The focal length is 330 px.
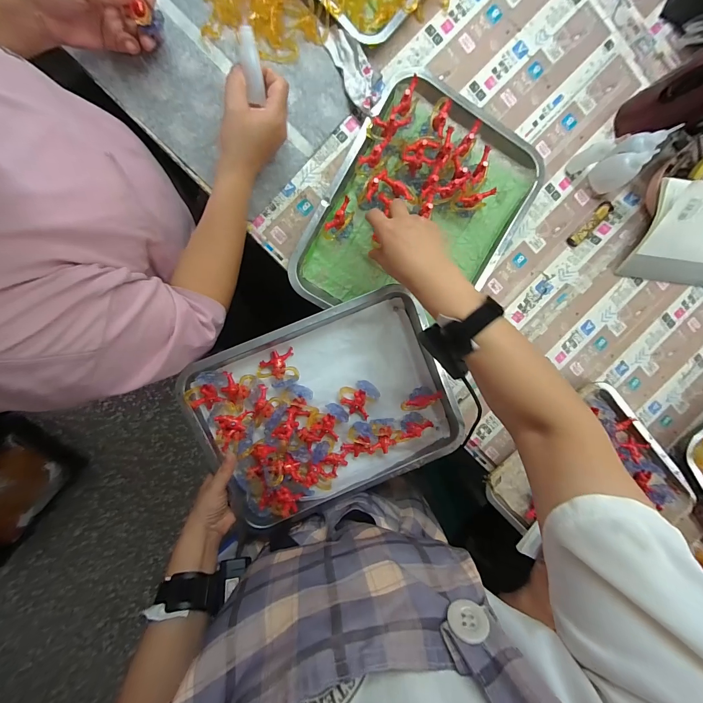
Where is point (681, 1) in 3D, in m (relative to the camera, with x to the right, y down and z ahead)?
(0.467, -0.497, 0.469)

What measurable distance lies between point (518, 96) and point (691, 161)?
0.863 feet

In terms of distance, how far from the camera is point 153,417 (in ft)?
3.857

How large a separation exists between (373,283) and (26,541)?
148.5 cm

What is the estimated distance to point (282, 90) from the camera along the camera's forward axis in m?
0.387

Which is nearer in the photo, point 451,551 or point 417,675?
point 417,675

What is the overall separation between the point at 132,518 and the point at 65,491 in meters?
0.238

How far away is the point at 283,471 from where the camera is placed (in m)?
0.455

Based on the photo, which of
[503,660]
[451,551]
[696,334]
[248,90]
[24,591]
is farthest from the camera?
[24,591]

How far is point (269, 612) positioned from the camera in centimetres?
23.7

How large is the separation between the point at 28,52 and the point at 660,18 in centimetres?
85.3

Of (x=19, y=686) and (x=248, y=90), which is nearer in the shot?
(x=248, y=90)

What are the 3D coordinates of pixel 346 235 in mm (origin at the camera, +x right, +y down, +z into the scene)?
(-7, -170, 485)

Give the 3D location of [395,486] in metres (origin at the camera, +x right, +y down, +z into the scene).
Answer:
(0.073, 0.222, 0.544)

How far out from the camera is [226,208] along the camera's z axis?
410 mm

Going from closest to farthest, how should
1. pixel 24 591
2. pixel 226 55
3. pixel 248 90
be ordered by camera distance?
pixel 248 90, pixel 226 55, pixel 24 591

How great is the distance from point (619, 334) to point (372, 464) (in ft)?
1.446

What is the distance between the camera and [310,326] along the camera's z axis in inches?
17.63

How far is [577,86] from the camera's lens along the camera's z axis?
49.1cm

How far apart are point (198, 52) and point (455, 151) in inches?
14.33

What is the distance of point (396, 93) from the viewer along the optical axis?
1.508ft

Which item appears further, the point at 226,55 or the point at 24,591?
the point at 24,591

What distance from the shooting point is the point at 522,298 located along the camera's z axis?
0.523m
